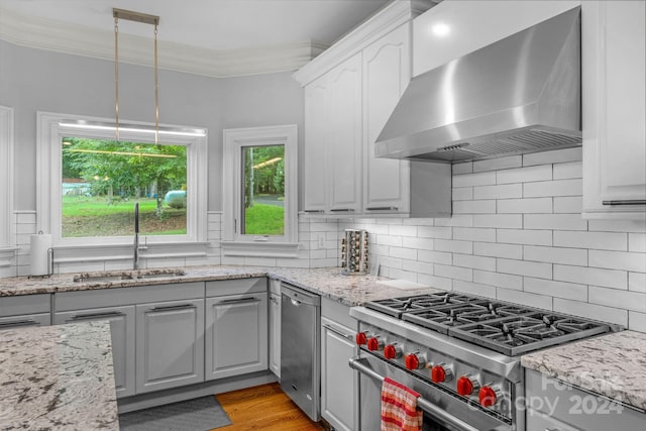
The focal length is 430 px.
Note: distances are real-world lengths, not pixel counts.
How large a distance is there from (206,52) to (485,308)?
3268 mm

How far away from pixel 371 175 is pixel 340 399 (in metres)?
1.39

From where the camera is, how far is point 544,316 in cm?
194

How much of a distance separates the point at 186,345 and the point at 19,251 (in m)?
1.48

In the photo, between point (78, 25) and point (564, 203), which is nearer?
point (564, 203)

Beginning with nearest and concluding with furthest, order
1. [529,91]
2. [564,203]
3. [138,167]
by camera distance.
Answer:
[529,91] → [564,203] → [138,167]

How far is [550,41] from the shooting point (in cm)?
164

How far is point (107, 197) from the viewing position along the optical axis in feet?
12.3

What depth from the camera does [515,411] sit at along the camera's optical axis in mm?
1439

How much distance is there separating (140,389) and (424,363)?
2.27 metres

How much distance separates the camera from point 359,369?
2160 millimetres

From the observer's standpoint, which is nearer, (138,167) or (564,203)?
(564,203)

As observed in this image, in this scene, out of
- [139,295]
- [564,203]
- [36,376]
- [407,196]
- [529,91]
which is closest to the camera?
[36,376]

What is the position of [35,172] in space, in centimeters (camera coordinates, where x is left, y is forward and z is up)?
(229, 340, 35)

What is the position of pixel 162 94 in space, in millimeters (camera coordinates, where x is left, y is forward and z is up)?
(1445, 3830, 1087)

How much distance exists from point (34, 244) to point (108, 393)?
263 cm

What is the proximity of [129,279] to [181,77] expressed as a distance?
1.86m

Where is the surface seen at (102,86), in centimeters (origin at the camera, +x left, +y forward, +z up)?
(187, 362, 109)

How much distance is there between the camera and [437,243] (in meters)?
2.75

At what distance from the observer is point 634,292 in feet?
5.71

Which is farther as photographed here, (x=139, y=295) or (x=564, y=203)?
(x=139, y=295)

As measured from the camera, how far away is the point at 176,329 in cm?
321

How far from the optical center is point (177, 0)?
3053 mm
